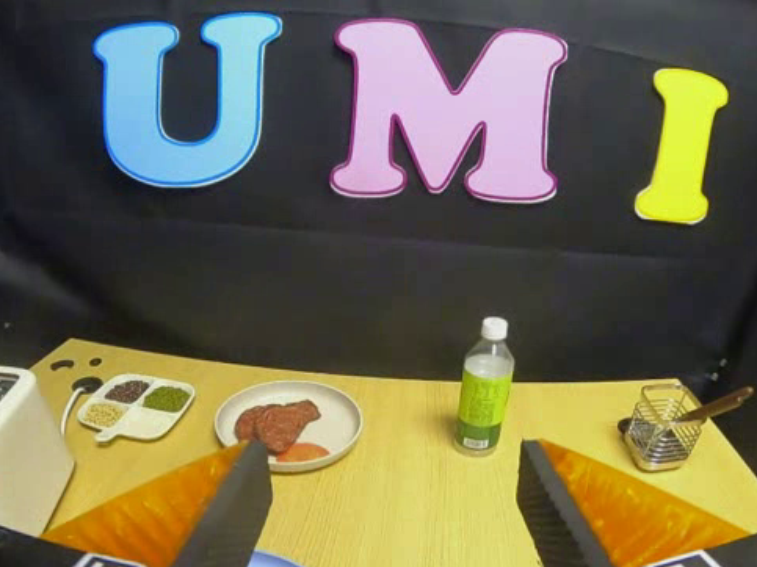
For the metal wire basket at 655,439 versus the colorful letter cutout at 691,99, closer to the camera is the metal wire basket.
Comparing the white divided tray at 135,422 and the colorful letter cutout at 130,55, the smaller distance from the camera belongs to the white divided tray.
